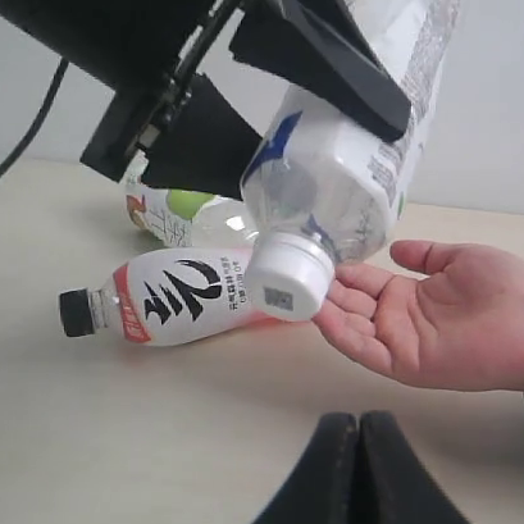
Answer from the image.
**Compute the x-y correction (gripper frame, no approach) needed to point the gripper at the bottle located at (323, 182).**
Left: 1.1 centimeters, then up: 3.0 centimeters

